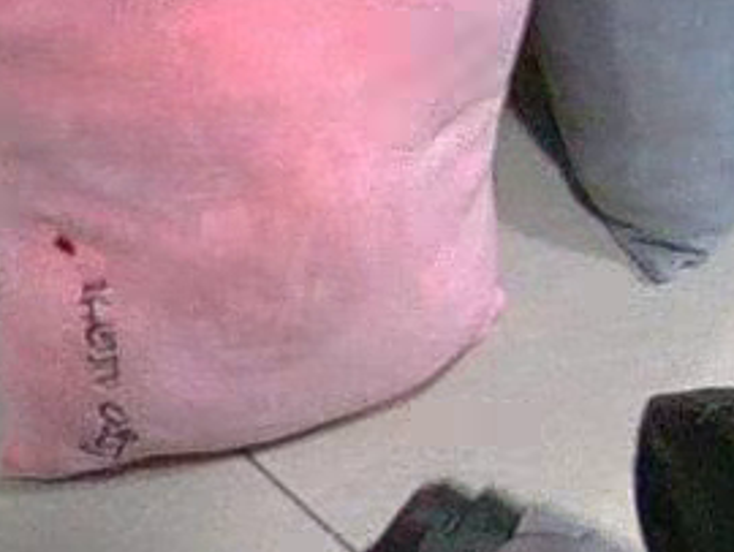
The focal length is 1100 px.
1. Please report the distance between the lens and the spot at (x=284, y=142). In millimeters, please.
394 mm
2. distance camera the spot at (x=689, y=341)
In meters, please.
0.63 m
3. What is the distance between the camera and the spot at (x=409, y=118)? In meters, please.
0.42 m
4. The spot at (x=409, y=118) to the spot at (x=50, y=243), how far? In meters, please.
0.15 m
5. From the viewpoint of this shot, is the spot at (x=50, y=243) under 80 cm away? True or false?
True
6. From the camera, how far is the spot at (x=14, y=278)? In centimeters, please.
44 cm
